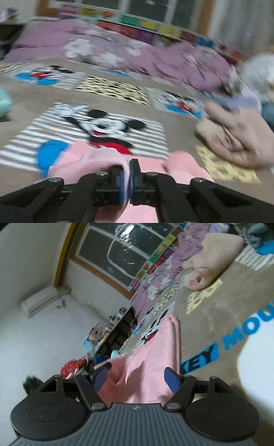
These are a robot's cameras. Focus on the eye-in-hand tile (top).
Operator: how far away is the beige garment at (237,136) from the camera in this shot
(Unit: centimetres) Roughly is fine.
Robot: Its depth is about 50 cm.
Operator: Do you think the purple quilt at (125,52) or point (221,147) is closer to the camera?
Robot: Pretty sure it's point (221,147).
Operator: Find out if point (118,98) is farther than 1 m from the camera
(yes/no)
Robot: no
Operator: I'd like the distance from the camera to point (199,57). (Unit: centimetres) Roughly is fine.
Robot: Looks like 157 cm.
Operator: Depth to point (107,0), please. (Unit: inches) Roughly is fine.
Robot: Approximately 64 in.
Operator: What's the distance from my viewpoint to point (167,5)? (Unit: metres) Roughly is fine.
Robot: I'd estimate 1.66 m.
